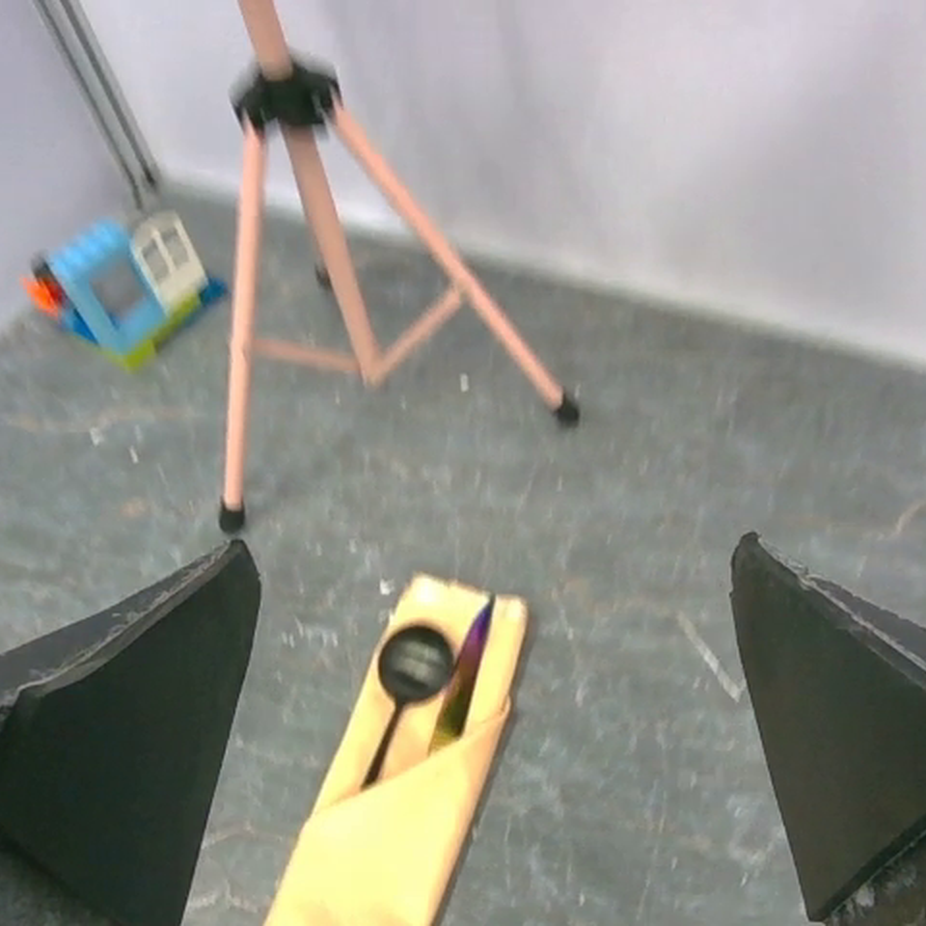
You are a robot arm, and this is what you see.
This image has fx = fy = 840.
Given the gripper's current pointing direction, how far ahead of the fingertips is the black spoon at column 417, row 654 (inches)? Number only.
6.7

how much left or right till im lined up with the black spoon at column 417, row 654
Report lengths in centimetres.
left by 5.4

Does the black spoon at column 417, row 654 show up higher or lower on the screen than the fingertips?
lower

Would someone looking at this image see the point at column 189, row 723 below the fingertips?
yes

